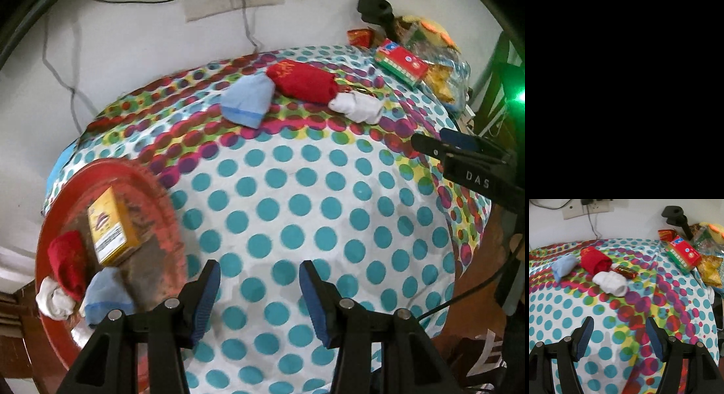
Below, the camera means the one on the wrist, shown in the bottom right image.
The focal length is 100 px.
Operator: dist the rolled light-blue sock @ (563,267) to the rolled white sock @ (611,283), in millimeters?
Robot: about 136 millimeters
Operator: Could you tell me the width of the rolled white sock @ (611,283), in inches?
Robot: about 1.7 inches
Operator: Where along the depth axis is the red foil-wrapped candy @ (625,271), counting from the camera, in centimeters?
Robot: about 22.0 centimeters
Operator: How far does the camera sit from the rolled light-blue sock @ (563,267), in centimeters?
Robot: about 22.1 centimeters
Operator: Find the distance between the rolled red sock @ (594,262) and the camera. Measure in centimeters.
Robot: about 20.4 centimeters
